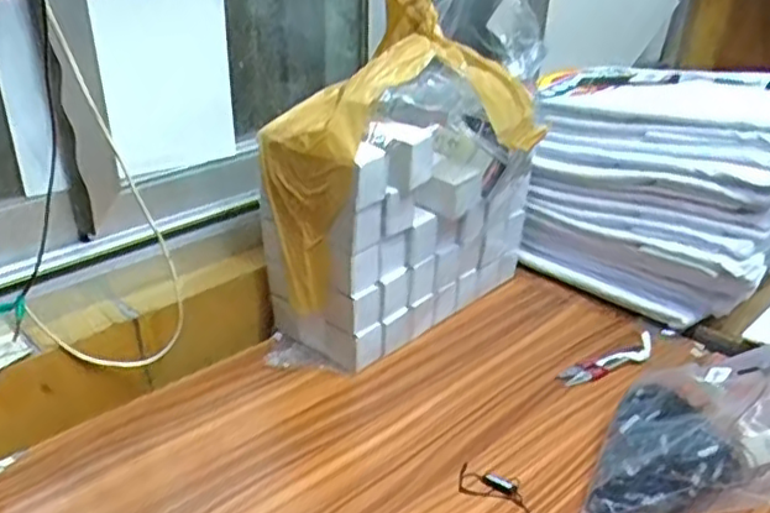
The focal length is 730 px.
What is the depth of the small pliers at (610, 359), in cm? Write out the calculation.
Edges: (561, 382), (652, 340)
Real size parallel to the image plane: about 10.1 cm
Apparent size = sqrt((652 - 561)^2 + (382 - 340)^2) = 100 px
Distance from the camera = focal length * real size / apparent size = 730 * 10.1 / 100 = 73.7 cm
